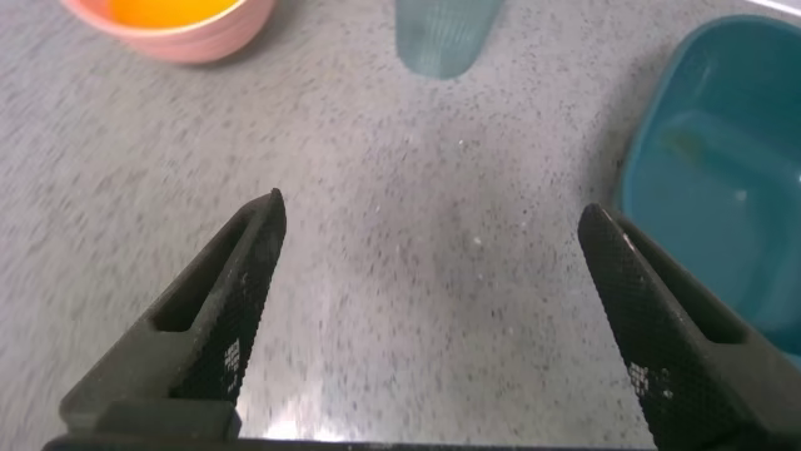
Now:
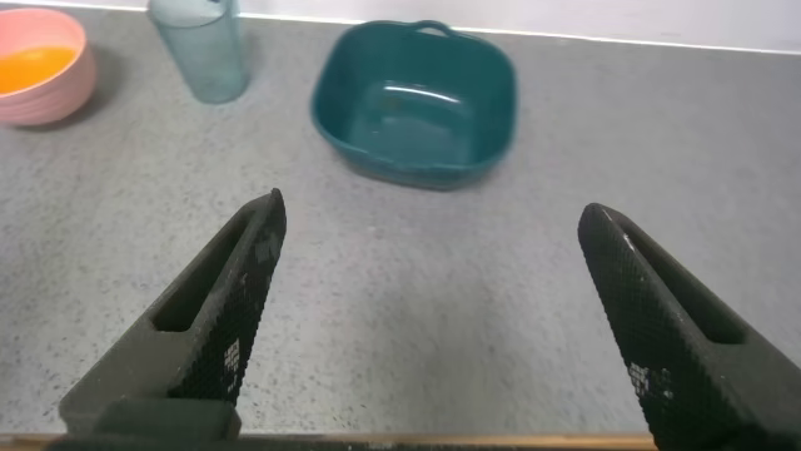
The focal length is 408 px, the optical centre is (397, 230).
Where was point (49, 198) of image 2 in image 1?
[192, 184]
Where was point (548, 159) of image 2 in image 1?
out of view
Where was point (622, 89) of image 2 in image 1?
out of view
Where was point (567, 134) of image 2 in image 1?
out of view
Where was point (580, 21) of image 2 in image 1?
out of view
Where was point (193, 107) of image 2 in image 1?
[395, 73]
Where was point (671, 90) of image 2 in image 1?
out of view
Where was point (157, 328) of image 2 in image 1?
on the gripper
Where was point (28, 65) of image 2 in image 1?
out of view
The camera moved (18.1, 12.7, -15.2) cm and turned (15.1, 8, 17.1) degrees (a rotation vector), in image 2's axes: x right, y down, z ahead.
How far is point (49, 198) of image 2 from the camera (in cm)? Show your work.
Match in image 1: (192, 184)
Lens distortion: small
Corrected for the turn = (192, 184) rotated by (-15.1, -8, -17.1) degrees = (120, 371)
Disparity in y = 371 − 198 = 173 px
Pixels from centre = 371 − 230 = 141 px
Depth = (focal length × move down − pixels from centre × move ahead) ÷ disparity = (408 × 12.7 − 141 × (-15.2)) ÷ 173 = (5181.6 − (-2143.2)) ÷ 173 = 7324.8 ÷ 173 = 42.3 cm
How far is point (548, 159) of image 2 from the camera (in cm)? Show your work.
Match in image 1: out of view, so can't triangulate
Estimated depth ≈ 50.0 cm
